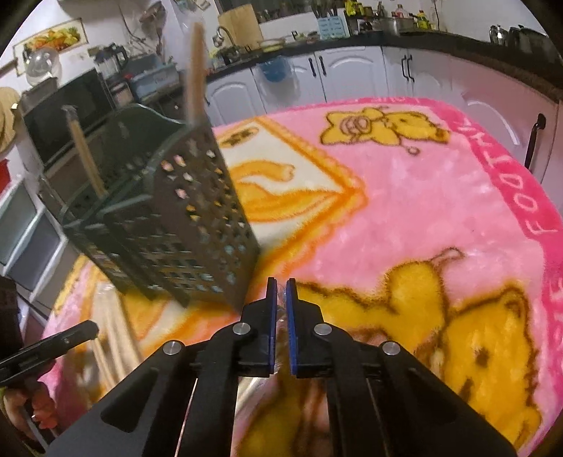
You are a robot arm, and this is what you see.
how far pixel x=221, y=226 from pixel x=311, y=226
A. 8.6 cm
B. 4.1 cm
A
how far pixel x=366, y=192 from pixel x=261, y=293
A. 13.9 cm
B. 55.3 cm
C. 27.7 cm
A
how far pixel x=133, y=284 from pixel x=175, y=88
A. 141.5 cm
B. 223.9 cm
A
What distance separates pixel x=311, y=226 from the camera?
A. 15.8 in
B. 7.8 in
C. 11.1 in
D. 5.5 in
B
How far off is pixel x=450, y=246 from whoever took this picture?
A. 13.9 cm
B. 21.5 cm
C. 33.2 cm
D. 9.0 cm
A
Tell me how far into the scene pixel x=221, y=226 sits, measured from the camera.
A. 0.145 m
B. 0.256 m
A
